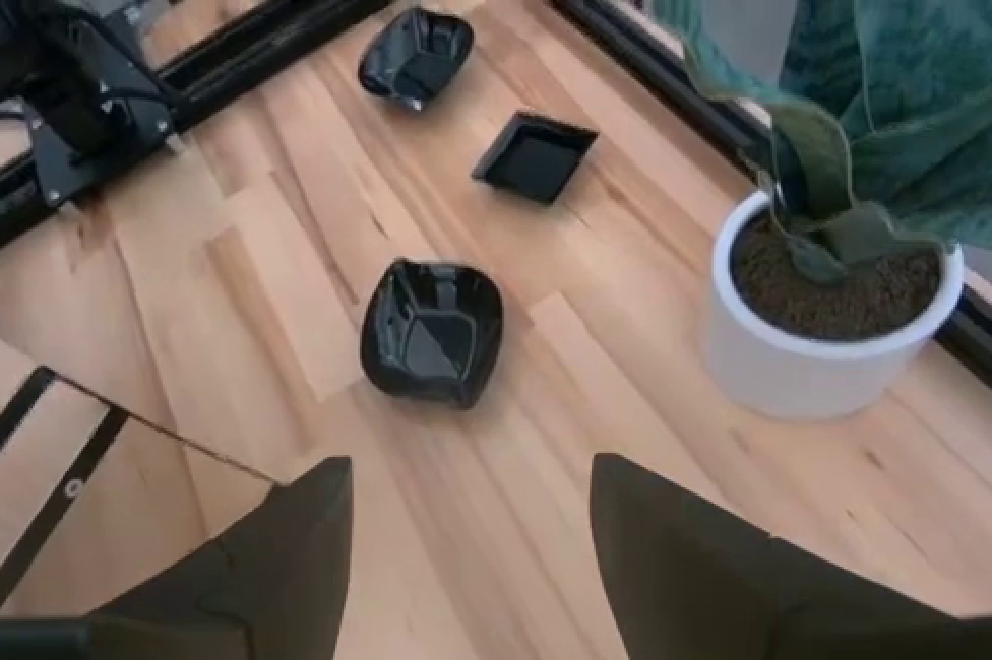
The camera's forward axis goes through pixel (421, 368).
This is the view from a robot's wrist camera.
<question>Output the position of the potted plant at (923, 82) minus the position of the fingertips, along camera axes x forward, y right, z down, in mm.</question>
<answer>[108, 159, -114]</answer>
